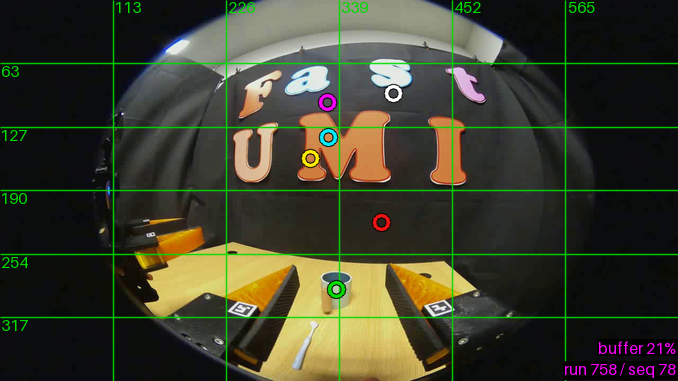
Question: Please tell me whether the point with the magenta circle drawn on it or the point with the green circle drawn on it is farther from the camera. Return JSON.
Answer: {"estimate": "point with the magenta circle drawn on it"}

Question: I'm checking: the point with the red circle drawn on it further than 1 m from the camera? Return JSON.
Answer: {"estimate": false}

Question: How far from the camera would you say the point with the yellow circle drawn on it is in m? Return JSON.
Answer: {"estimate_m": 0.674}

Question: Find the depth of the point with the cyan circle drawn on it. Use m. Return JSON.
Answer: {"estimate_m": 0.647}

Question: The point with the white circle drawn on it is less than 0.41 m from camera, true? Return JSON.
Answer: {"estimate": false}

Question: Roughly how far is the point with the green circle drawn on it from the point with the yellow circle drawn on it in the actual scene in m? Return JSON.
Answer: {"estimate_m": 0.549}

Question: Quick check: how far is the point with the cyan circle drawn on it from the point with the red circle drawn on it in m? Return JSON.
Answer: {"estimate_m": 0.436}

